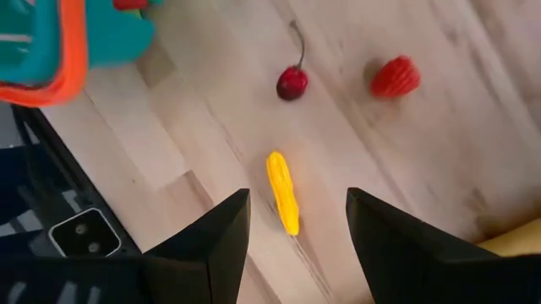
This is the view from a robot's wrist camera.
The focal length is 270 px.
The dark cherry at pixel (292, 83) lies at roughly 7.0 inches from the camera.
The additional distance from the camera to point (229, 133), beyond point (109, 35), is 2.2 inches.
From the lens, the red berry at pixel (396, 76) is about 6.4 inches away.
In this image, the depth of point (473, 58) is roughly 6.6 inches.
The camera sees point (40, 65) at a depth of 4.7 inches.
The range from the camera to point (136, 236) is 9.8 inches.
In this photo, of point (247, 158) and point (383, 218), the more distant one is point (247, 158).
